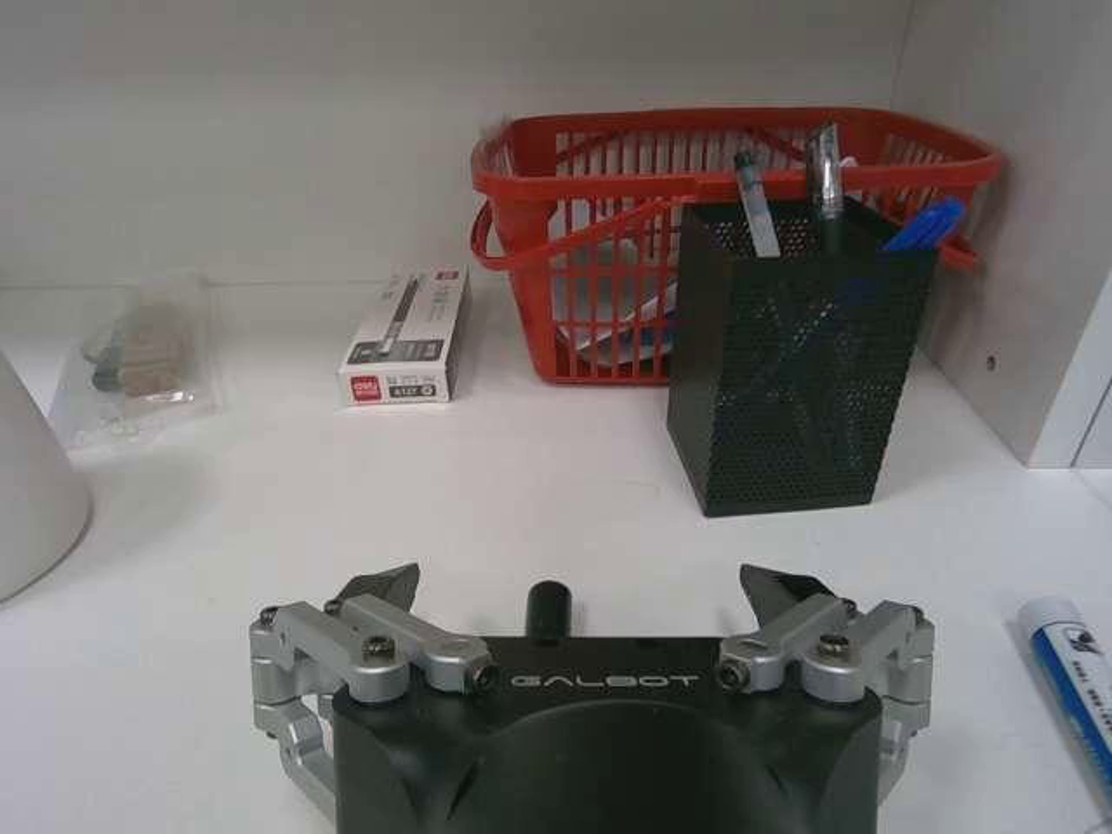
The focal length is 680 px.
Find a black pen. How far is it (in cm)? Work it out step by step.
Position in the image: (551, 605)
Edges: (527, 613), (570, 613)
Size in the image = 570 − 527 = 43 px
Physical size ≈ 1.5 cm
Depth = focal length × physical size / size in the image = 680 × 1.5 / 43 = 23.7 cm
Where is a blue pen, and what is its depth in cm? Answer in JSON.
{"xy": [921, 228], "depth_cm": 22.2}
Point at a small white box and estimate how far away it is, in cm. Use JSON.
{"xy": [403, 336], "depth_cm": 38.6}
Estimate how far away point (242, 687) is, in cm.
22.0
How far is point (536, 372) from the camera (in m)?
0.390
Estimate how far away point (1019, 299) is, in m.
0.304
